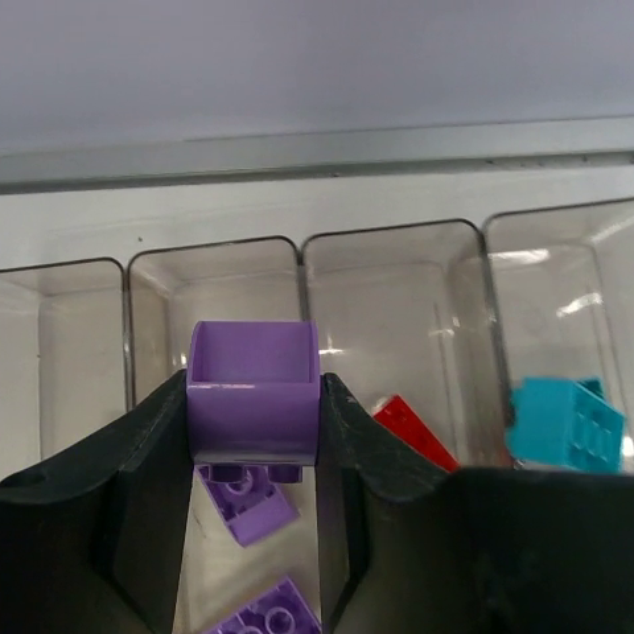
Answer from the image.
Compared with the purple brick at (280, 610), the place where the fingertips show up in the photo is higher.
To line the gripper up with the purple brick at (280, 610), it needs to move 1.0 cm right.
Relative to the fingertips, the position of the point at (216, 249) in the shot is higher.
